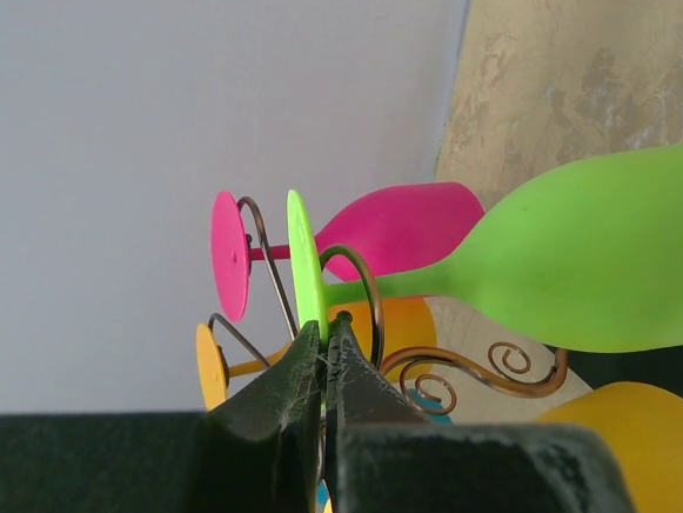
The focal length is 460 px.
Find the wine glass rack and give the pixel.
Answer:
(490, 372)

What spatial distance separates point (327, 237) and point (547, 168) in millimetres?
285

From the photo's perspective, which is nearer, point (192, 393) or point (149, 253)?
point (149, 253)

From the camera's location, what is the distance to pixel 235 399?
8.5 centimetres

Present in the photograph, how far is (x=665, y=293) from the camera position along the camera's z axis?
15.0cm

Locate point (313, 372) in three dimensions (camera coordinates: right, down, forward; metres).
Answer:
(-0.006, 0.025, 0.099)

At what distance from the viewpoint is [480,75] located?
518 millimetres

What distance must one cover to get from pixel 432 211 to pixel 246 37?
300 mm

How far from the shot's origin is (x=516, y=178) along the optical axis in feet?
1.601

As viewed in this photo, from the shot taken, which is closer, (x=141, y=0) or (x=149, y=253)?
(x=141, y=0)

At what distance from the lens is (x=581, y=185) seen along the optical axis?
157 mm

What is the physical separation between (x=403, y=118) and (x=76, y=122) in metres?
0.360

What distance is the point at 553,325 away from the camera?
160 millimetres

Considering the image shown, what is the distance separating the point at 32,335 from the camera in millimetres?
487

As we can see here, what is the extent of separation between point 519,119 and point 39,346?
0.567 m

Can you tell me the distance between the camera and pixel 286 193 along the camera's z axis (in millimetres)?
548

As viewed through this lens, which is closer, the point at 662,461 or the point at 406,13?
the point at 662,461

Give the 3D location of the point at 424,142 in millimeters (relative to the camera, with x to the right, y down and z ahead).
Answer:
(111, -150, 600)
